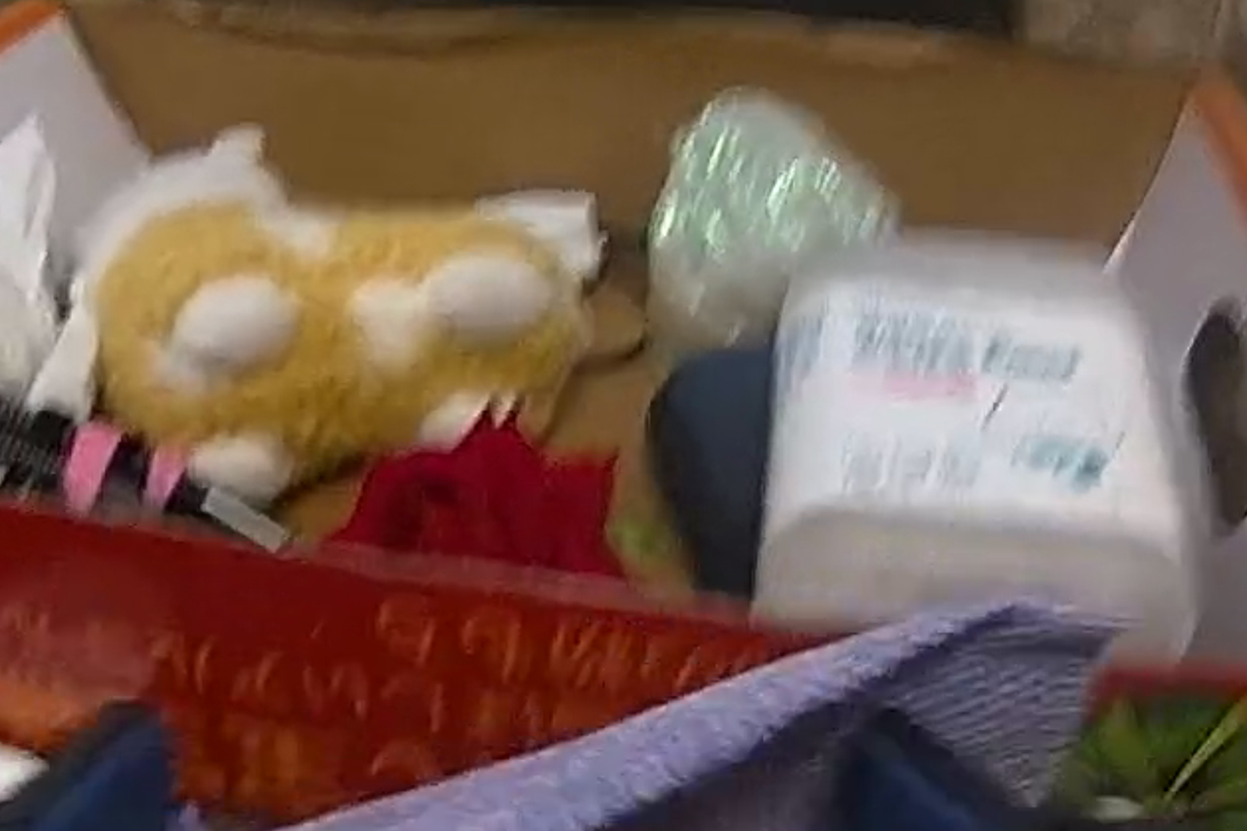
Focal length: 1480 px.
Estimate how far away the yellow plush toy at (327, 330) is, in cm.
31.4
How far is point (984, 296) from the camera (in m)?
0.24
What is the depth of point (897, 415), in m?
0.21
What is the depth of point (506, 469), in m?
0.26
